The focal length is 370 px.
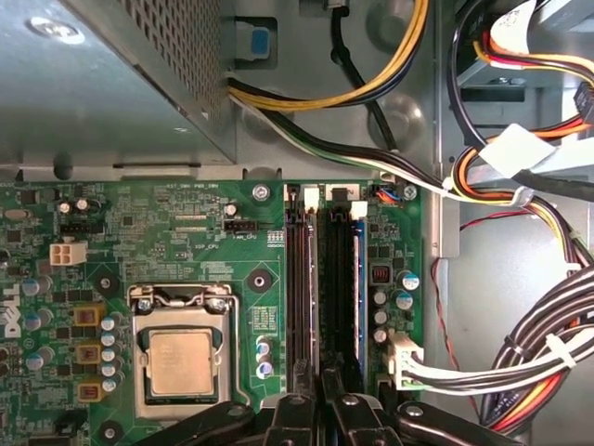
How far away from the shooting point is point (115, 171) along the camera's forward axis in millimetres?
186

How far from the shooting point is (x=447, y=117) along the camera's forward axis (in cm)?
18.8

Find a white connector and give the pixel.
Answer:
[401,357]

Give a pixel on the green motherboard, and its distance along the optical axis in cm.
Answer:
[187,233], 18.1 cm

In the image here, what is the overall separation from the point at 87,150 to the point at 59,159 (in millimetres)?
33

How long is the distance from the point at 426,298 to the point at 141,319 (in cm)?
14.4

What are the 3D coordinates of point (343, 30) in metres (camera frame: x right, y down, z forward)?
(0.025, -0.103, 0.190)

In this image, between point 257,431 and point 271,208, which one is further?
point 271,208

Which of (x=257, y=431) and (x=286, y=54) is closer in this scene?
(x=257, y=431)

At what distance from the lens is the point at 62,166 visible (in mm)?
186

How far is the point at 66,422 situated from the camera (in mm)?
180

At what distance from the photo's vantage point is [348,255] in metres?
0.169

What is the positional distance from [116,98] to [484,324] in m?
0.206

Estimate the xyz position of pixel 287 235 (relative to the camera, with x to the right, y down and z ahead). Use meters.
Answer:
(-0.004, 0.004, 0.177)

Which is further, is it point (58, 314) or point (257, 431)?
point (58, 314)

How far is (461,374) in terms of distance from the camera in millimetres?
143

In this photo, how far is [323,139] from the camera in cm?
17.8

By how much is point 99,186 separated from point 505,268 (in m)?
0.217

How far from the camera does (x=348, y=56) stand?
0.189 meters

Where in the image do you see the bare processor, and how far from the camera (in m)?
(181, 363), 0.177 m
